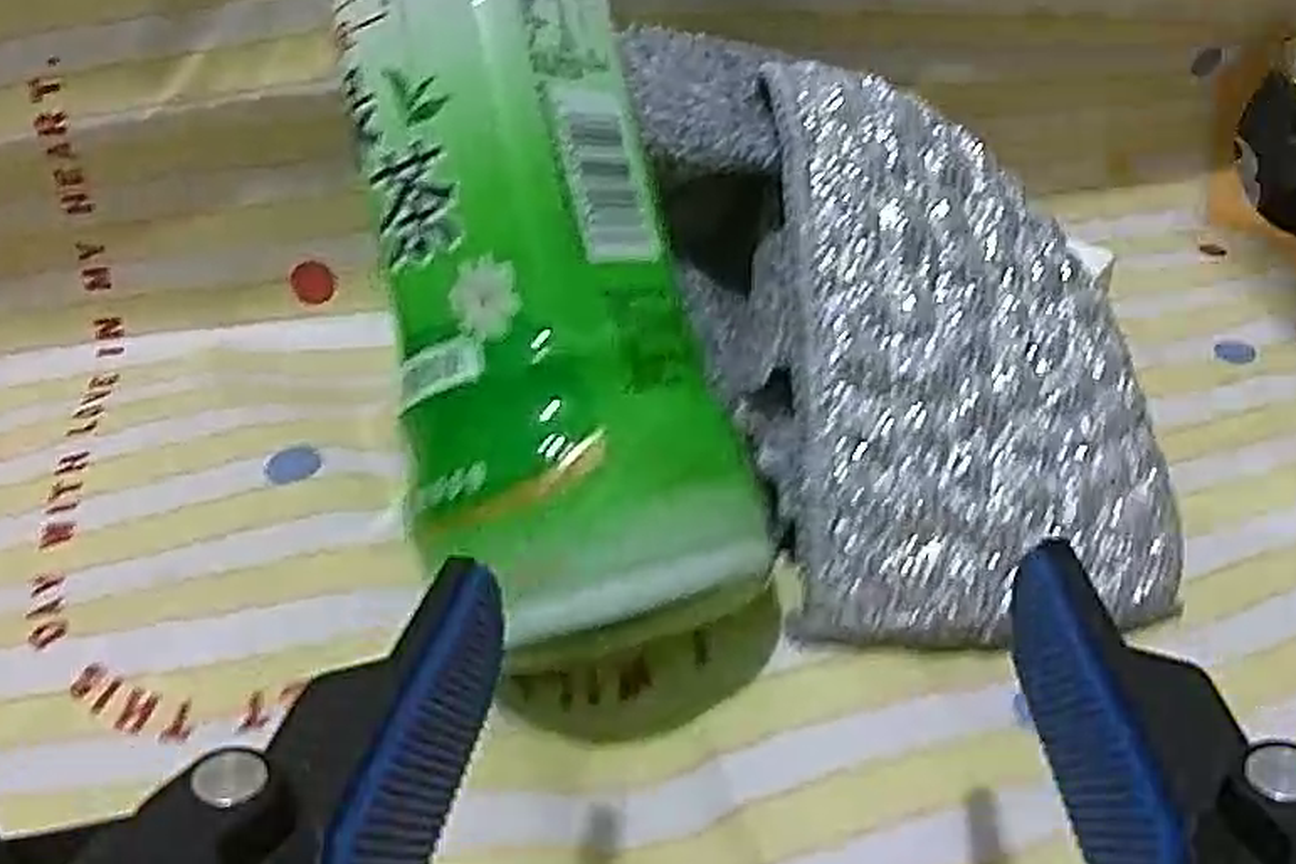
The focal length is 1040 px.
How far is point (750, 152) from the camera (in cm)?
22.5
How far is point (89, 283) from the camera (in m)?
0.283
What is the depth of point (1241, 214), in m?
0.407
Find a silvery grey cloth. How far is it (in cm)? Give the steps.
Location: (925, 365)
Opposite edges: (832, 70), (1003, 645)
Apparent span = √((1003 − 832)² + (645 − 70)²) = 600 px
Real span ≈ 13.0 cm
Depth = focal length × real span ÷ apparent span = 1040 × 13.0 ÷ 600 = 22.5 cm
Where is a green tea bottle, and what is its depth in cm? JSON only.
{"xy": [520, 232], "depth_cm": 18.2}
